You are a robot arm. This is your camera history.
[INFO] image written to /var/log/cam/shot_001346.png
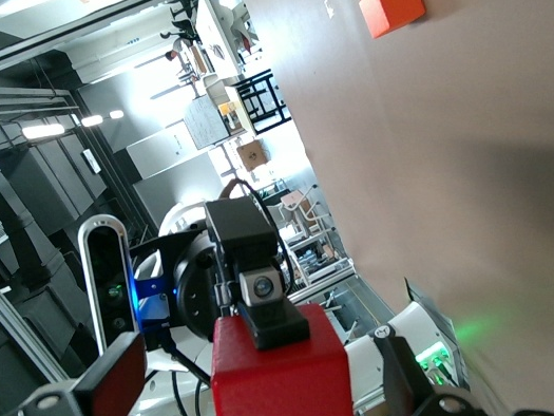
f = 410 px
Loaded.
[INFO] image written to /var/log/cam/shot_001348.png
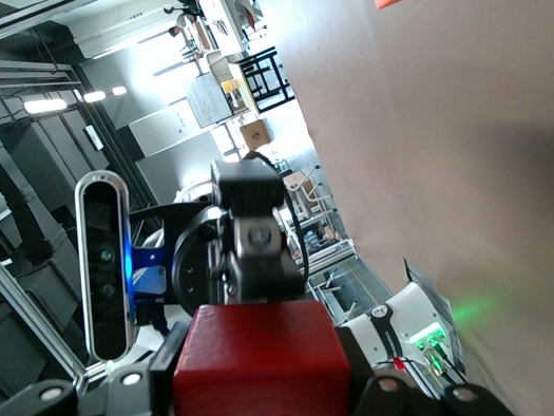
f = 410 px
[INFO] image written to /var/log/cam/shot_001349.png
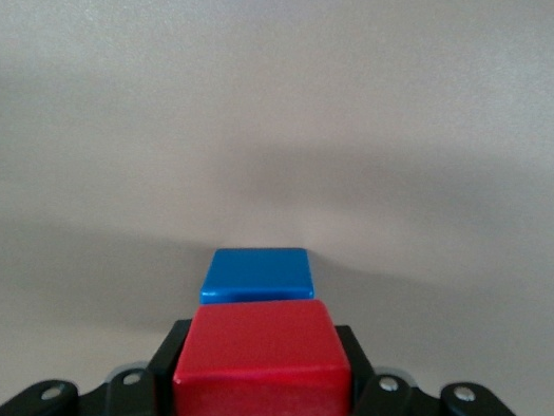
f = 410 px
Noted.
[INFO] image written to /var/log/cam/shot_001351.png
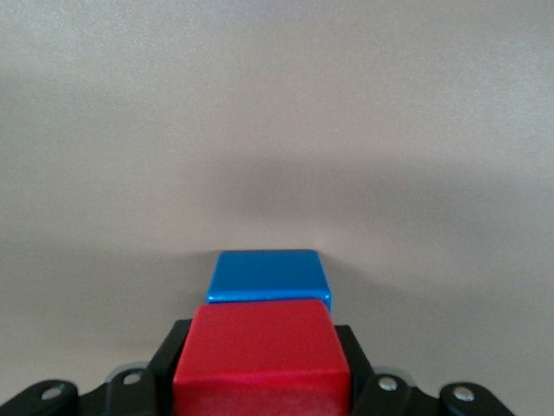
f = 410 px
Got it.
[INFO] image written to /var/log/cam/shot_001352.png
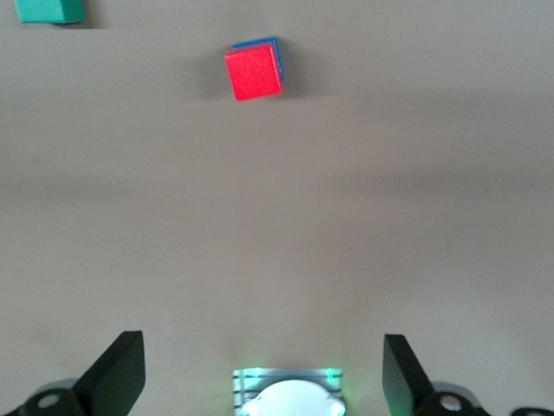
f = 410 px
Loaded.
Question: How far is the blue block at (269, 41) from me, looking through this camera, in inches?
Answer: 17.9 inches

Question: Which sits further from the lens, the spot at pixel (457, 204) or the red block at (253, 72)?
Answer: the spot at pixel (457, 204)

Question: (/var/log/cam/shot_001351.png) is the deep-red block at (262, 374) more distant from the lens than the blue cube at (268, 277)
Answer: nope

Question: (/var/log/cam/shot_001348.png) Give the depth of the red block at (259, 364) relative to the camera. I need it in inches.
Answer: 4.8 inches

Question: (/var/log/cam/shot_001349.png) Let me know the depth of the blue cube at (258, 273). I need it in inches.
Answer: 7.6 inches

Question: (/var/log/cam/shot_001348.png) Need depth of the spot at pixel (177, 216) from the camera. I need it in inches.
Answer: 10.6 inches

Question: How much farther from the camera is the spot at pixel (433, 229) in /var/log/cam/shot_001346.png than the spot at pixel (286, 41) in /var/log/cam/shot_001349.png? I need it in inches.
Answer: 20.1 inches

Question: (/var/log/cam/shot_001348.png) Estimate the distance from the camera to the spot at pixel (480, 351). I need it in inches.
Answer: 30.3 inches

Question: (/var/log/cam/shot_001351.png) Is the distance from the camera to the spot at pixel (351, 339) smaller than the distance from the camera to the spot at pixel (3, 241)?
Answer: yep

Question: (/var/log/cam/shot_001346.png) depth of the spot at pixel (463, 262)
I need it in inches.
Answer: 25.2 inches

